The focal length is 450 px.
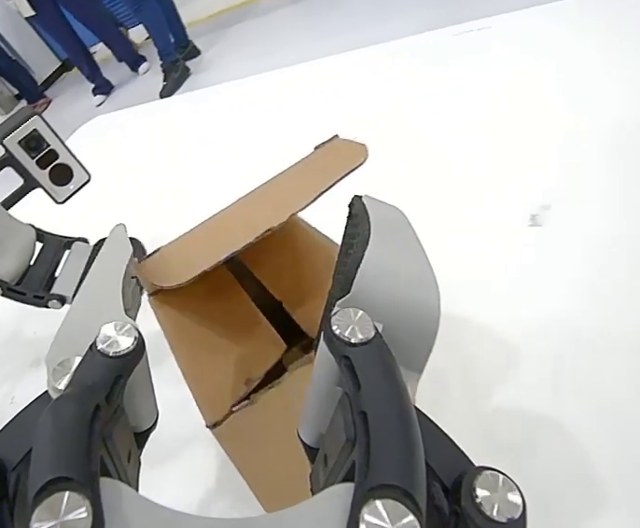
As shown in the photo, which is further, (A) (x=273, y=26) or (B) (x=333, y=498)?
(A) (x=273, y=26)

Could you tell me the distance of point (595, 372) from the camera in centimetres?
20.7

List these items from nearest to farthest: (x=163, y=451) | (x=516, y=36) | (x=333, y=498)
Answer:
(x=333, y=498)
(x=163, y=451)
(x=516, y=36)

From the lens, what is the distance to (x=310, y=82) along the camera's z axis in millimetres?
465

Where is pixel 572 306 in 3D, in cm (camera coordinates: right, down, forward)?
(11.4, 2.0, 22.7)

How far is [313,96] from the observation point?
0.445 m

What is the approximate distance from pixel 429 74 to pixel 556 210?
185mm

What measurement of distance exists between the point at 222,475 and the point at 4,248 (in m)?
0.170

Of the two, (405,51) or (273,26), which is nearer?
(405,51)

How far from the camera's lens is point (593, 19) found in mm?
345

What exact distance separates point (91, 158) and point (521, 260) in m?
0.581

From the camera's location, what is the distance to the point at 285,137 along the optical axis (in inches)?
16.54

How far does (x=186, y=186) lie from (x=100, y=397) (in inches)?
15.52

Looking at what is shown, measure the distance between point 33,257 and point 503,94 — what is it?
1.093 feet

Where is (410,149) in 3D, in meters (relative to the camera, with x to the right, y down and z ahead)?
(0.063, -0.082, 0.339)

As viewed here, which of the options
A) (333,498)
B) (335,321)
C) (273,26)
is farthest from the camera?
(273,26)

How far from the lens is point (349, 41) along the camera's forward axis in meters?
2.046

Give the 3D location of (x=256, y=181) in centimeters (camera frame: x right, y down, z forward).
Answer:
(-6.3, -7.1, 39.7)

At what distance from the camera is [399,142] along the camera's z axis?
13.76 inches

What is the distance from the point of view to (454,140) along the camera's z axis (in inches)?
12.90

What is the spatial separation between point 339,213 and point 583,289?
0.513 feet

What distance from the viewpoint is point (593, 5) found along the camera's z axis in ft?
1.161

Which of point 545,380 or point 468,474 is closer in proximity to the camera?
point 468,474
